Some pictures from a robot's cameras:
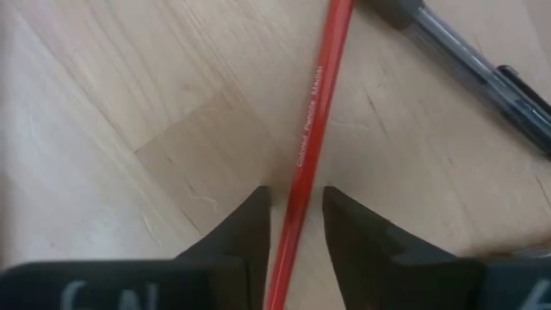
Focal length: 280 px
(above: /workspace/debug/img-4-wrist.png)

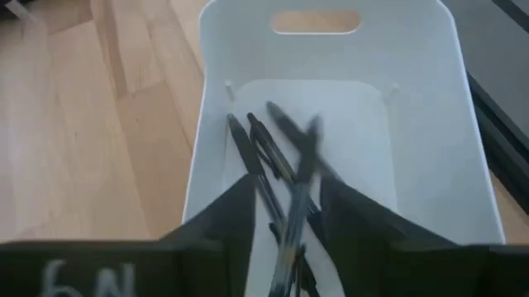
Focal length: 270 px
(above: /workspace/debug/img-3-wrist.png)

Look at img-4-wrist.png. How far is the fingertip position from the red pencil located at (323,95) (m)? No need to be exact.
It's 0.04 m.
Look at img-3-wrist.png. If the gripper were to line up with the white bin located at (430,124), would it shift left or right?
Looks like right.
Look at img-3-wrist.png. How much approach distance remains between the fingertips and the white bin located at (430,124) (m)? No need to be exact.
Roughly 0.05 m.
